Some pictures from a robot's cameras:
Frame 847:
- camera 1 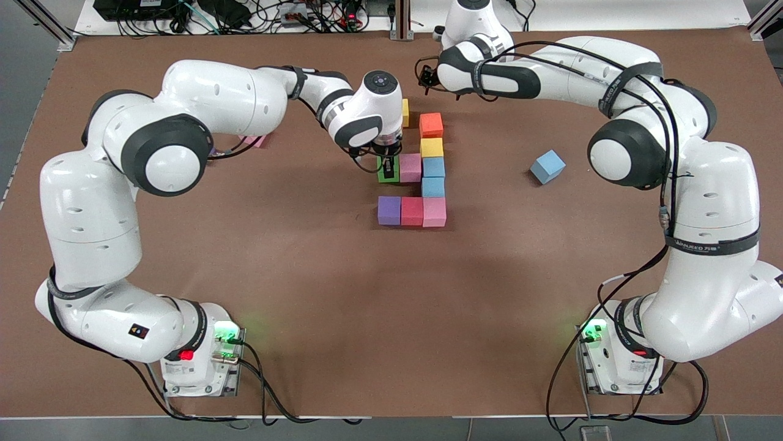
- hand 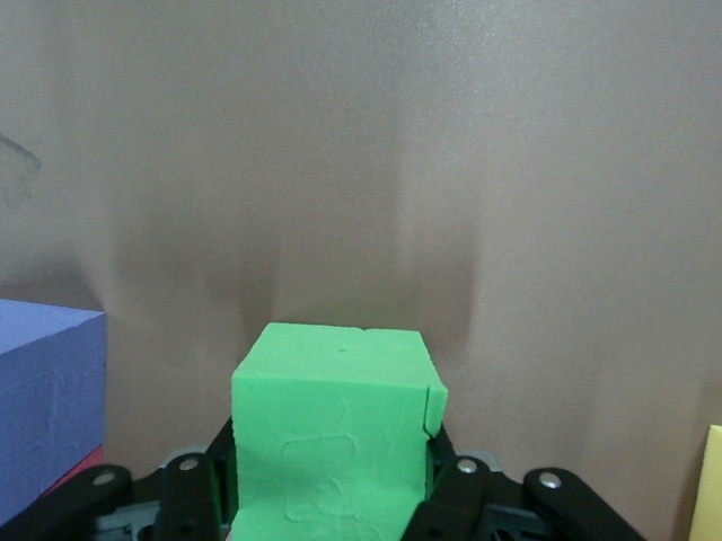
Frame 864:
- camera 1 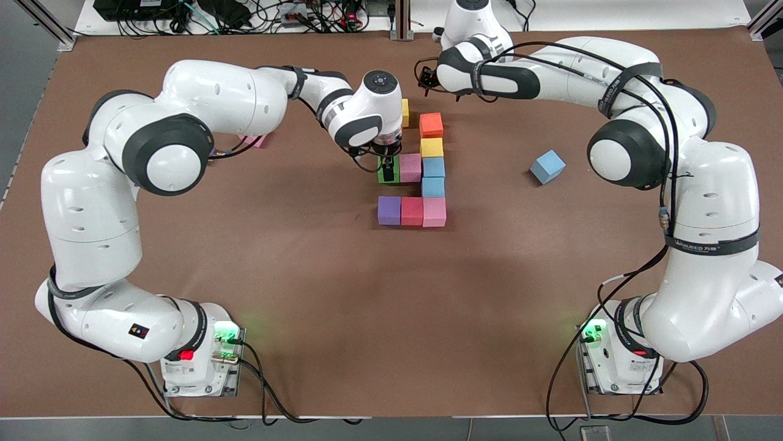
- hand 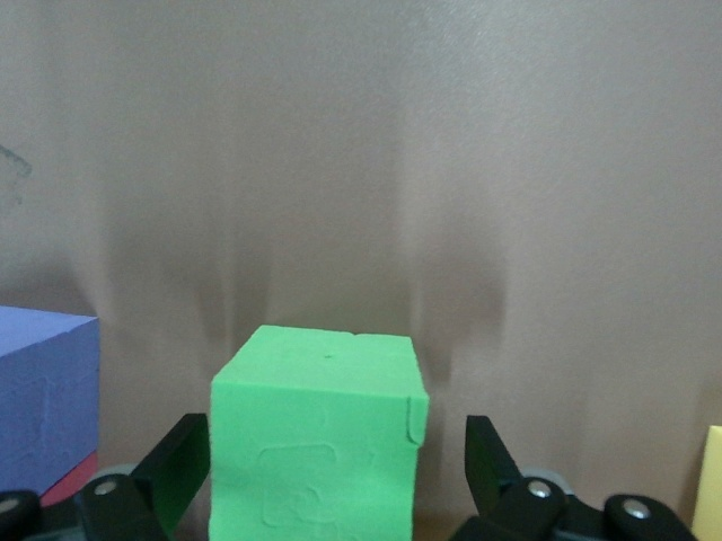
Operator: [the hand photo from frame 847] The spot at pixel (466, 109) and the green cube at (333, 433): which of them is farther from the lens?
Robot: The spot at pixel (466, 109).
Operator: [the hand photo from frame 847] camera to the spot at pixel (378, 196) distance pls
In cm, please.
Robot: About 17.1 cm.
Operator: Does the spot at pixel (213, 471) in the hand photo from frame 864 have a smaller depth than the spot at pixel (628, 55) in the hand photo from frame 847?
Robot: Yes.
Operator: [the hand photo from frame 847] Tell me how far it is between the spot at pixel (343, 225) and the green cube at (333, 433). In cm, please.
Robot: About 8.2 cm.
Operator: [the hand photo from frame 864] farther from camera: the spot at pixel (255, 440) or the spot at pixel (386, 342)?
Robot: The spot at pixel (386, 342).
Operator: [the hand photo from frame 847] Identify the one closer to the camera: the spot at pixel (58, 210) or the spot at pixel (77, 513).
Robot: The spot at pixel (77, 513).
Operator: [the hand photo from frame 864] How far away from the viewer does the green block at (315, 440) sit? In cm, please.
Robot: About 12.1 cm.
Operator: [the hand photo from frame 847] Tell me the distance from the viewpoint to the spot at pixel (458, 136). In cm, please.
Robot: About 16.7 cm.
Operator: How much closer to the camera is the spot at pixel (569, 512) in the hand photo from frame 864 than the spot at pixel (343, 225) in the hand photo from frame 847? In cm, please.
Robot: 7.4 cm.
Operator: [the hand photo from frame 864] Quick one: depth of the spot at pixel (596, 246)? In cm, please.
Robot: About 17.0 cm.
